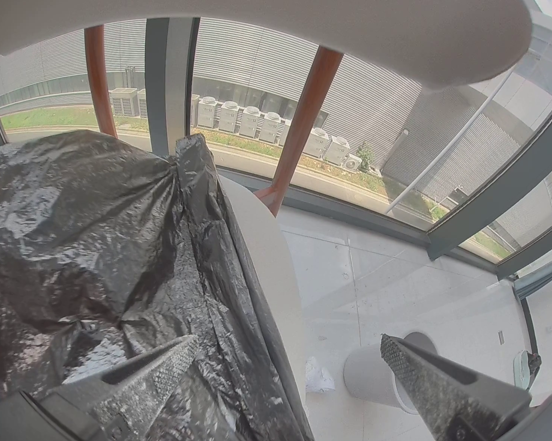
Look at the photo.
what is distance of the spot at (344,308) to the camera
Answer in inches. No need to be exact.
The camera is separated from the spot at (344,308) by 25 in.
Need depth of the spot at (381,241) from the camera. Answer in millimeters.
Relative to the camera, the spot at (381,241) sits at a depth of 908 mm.
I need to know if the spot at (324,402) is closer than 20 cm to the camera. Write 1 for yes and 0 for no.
0
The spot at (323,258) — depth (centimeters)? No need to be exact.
The spot at (323,258) lies at roughly 75 cm from the camera.
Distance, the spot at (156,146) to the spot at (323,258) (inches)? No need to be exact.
Straight-line distance, the spot at (156,146) to the spot at (323,258): 29 in.
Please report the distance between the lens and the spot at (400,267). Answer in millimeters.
The spot at (400,267) has a depth from the camera of 846 mm.
